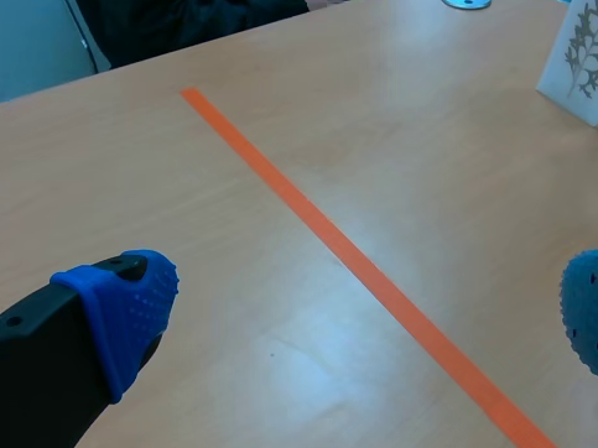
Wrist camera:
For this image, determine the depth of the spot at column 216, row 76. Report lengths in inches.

22 inches.

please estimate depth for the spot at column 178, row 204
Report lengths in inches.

17 inches.

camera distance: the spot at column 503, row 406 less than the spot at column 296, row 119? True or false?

True.

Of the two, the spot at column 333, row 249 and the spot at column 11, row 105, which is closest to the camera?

The spot at column 333, row 249.

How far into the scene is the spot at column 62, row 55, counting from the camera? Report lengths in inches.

37 inches.

